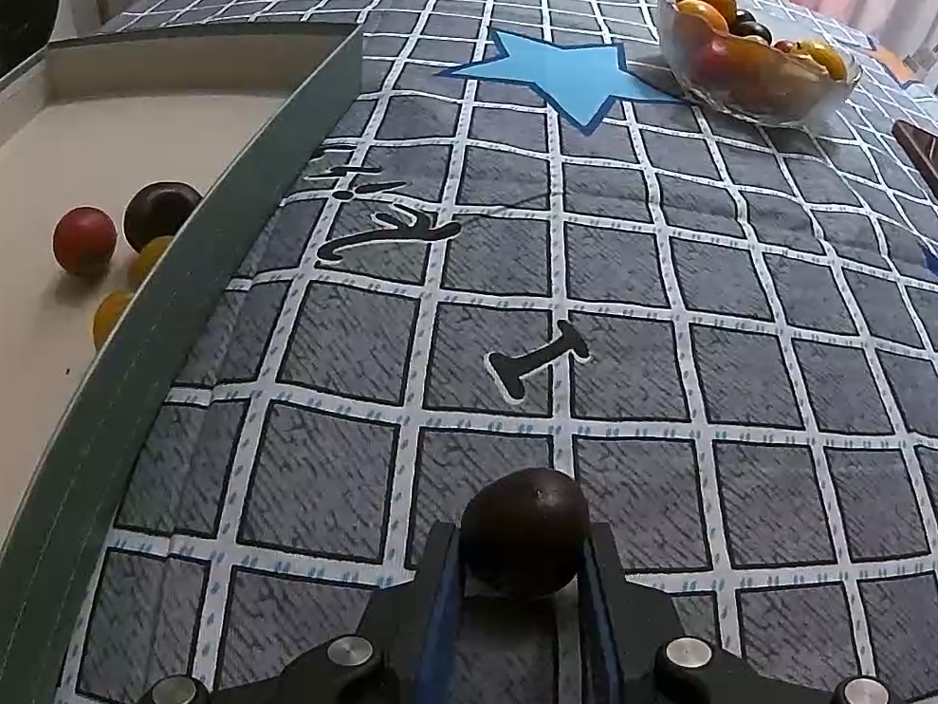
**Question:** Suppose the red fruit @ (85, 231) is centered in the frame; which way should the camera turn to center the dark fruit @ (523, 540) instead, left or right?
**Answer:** right

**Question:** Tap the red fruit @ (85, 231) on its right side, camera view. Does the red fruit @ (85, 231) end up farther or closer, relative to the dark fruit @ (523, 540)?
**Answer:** farther

